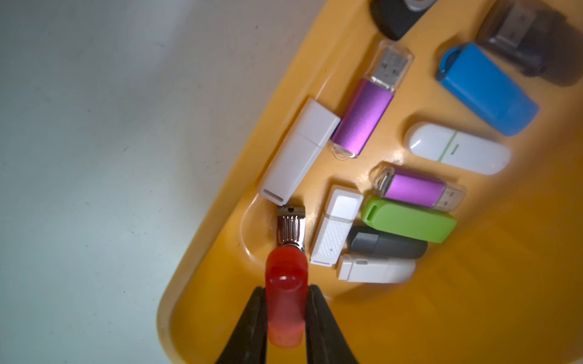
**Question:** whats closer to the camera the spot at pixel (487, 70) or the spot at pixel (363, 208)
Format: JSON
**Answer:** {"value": "spot at pixel (487, 70)"}

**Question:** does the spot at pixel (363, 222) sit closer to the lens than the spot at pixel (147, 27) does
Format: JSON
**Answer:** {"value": false}

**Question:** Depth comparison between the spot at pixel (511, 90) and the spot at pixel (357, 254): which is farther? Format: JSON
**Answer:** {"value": "spot at pixel (357, 254)"}

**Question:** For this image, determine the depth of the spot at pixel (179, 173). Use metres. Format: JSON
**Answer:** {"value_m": 0.12}

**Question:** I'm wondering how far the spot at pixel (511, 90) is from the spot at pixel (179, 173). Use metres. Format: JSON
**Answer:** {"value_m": 0.17}

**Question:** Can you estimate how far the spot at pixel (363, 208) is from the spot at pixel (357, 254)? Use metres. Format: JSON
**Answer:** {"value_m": 0.03}

